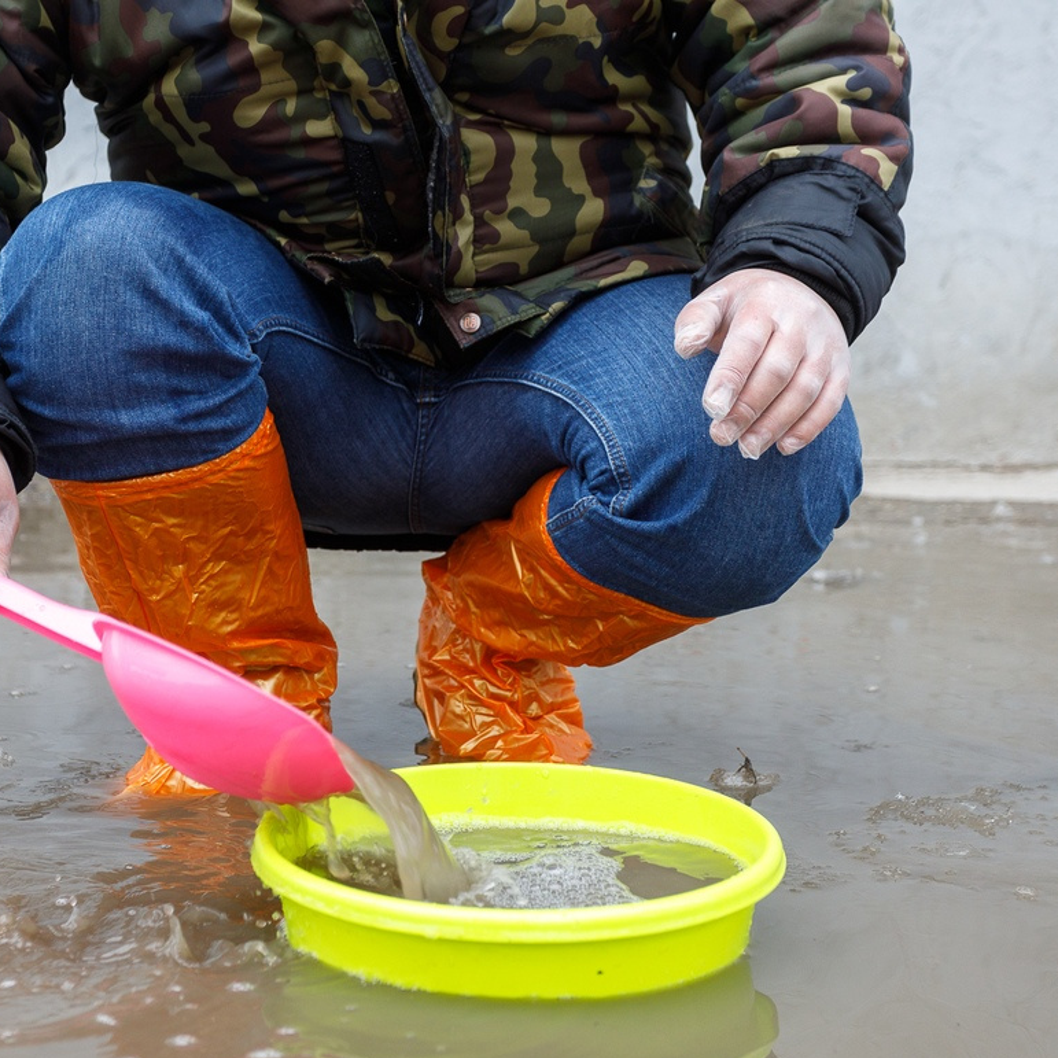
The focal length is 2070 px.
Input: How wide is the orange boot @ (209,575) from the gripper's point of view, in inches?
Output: That'd be about 4.9 inches.
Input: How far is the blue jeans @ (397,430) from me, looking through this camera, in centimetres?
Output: Approximately 135.0 centimetres.
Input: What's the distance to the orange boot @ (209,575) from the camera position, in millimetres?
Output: It's roughly 1310 millimetres from the lens.
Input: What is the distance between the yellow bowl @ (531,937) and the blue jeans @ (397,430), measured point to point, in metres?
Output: My estimate is 0.478 metres.
